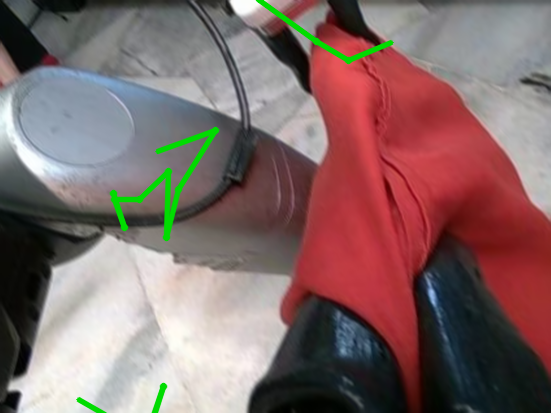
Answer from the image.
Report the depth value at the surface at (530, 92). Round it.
roughly 92 cm
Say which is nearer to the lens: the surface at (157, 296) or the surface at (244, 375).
the surface at (244, 375)
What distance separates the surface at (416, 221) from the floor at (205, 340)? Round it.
roughly 92 cm
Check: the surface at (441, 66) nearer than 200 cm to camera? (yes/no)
yes
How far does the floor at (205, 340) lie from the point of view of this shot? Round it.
roughly 94 cm
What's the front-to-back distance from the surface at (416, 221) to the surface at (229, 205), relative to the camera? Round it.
roughly 22 cm
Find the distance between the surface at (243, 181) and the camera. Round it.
roughly 29 cm
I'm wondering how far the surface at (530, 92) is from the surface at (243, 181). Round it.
roughly 82 cm
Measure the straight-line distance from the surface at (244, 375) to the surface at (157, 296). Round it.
roughly 25 cm
